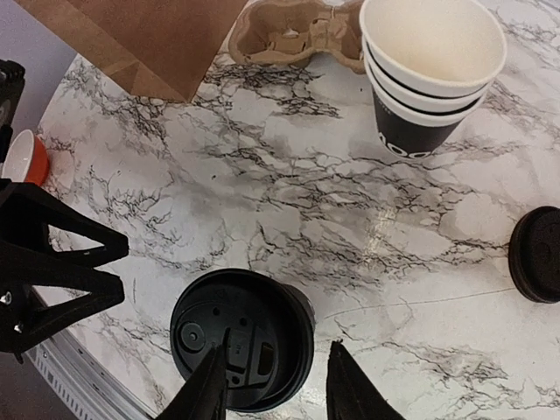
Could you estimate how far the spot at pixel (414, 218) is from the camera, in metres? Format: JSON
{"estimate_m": 0.250}

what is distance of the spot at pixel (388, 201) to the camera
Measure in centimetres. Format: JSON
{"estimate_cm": 26.0}

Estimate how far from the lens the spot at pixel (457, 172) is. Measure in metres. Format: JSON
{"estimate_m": 0.246}

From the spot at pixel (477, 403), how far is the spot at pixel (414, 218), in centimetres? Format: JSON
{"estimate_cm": 19.2}

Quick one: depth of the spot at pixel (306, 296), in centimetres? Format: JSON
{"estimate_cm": 26.2}

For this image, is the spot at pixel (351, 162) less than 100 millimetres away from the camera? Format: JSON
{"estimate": false}

